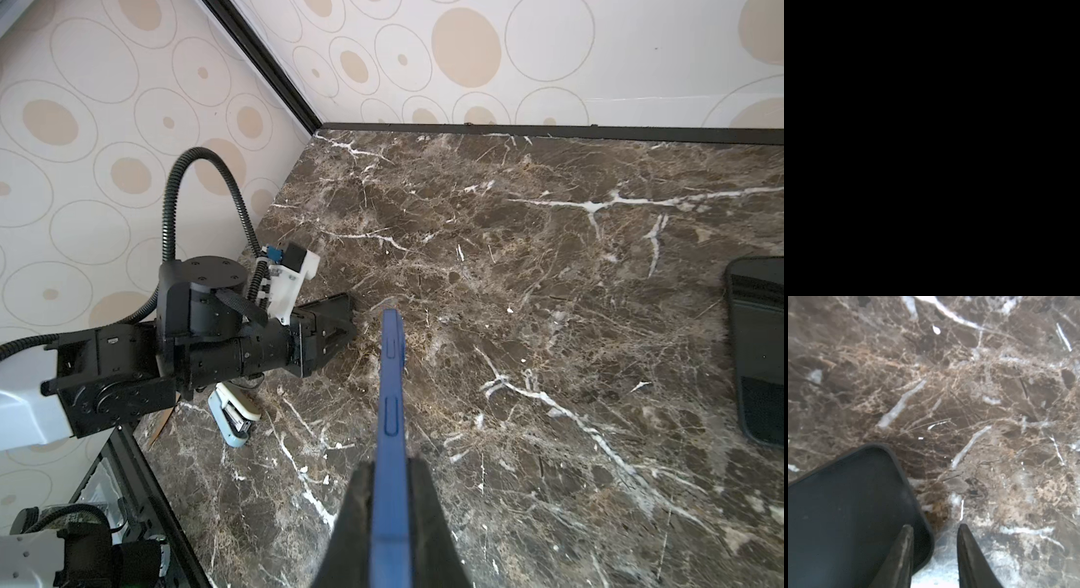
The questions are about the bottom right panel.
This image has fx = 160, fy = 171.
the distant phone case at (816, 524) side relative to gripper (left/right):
left
